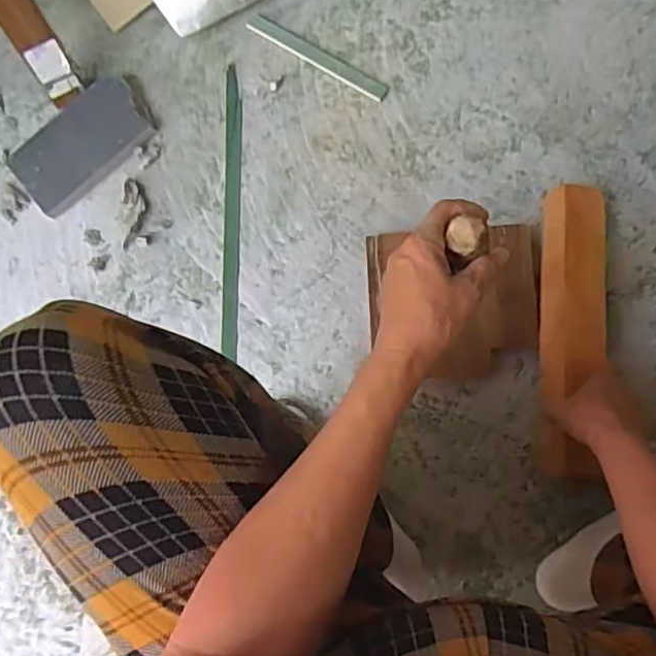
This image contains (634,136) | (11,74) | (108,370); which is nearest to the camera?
(108,370)

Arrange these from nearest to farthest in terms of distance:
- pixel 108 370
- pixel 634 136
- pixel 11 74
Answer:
pixel 108 370
pixel 634 136
pixel 11 74

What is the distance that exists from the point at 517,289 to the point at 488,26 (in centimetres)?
31.7

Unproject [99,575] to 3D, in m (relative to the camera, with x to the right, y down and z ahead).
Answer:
(-0.127, 0.138, 0.347)

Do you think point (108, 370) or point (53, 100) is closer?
point (108, 370)

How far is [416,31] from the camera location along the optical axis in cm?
76.8

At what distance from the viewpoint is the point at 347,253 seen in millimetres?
739

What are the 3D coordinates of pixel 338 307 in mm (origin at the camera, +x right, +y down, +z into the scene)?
(13, -21, 732)

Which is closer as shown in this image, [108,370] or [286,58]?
[108,370]

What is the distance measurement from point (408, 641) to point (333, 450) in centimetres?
12.1

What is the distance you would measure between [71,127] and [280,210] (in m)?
0.271

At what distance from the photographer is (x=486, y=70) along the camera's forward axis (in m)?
0.750

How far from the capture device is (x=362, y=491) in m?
0.381

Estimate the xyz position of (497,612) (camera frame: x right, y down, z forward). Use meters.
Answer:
(0.105, 0.177, 0.383)

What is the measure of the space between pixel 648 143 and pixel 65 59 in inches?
26.40

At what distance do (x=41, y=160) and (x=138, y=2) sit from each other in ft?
0.728

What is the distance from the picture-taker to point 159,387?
365 mm

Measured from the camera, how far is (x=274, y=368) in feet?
2.388

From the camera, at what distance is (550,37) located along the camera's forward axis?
2.444ft

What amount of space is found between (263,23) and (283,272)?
0.307m

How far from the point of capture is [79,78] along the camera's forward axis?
2.566 feet

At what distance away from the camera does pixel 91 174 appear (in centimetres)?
76.7
